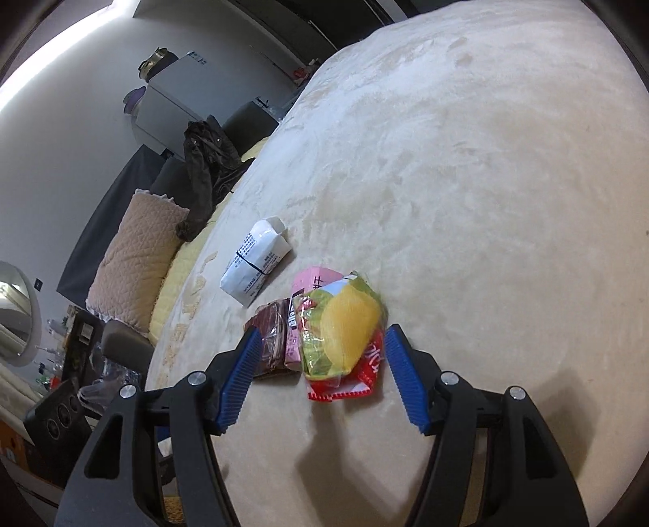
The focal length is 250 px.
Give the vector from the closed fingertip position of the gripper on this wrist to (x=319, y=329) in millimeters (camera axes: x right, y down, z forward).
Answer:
(-2, -7, -9)

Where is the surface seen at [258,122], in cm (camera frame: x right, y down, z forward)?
(-32.0, -75.5, 109.1)

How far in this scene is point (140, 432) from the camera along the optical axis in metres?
0.048

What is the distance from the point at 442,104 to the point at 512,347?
22.6cm

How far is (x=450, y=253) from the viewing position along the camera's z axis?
0.413 ft

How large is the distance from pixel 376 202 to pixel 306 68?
3153 mm

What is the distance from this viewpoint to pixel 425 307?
123 millimetres

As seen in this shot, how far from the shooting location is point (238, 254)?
0.220 meters

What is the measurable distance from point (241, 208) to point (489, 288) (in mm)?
393

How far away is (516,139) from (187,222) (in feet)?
3.817

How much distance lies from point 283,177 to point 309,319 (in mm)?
277

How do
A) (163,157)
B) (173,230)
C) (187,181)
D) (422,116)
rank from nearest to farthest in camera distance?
(422,116)
(173,230)
(187,181)
(163,157)

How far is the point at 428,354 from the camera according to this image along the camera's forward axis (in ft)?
0.296

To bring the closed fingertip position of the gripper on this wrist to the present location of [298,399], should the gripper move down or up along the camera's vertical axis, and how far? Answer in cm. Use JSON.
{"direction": "down", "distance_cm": 4.8}

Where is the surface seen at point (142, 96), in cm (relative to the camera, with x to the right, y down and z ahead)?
(-123.2, -119.1, 105.9)

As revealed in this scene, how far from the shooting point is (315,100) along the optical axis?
1.570 ft

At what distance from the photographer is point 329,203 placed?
0.229 m

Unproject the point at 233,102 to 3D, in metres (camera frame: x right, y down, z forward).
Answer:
(-0.595, -1.127, 1.329)

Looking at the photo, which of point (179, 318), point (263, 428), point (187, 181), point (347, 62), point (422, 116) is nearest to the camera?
point (263, 428)

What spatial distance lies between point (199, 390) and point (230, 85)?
6.268 ft

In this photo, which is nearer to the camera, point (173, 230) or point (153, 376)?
point (153, 376)

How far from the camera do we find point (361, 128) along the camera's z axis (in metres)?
0.264

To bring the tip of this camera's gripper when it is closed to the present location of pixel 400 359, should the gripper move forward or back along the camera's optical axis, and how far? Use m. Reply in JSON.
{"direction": "back", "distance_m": 0.035}

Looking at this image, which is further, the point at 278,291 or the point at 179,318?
the point at 179,318

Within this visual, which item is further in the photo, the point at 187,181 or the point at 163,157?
the point at 163,157

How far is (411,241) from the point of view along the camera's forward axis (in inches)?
5.84

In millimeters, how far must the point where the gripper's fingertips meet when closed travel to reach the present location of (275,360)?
39
